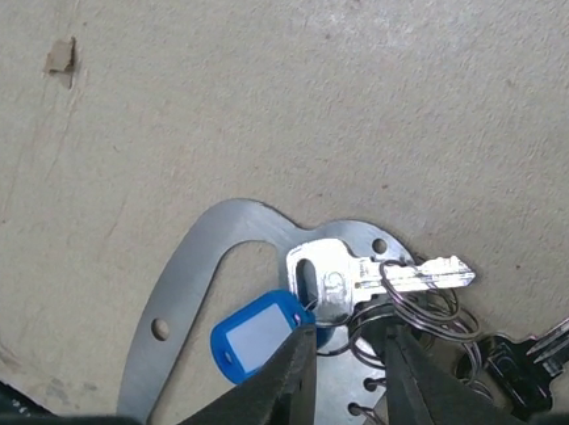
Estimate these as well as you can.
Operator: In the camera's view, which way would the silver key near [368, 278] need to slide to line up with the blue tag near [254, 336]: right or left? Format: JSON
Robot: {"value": "left"}
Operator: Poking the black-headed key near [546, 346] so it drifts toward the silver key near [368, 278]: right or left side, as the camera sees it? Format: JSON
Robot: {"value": "right"}
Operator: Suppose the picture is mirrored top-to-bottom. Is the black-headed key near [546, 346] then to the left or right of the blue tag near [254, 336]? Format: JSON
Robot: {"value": "right"}
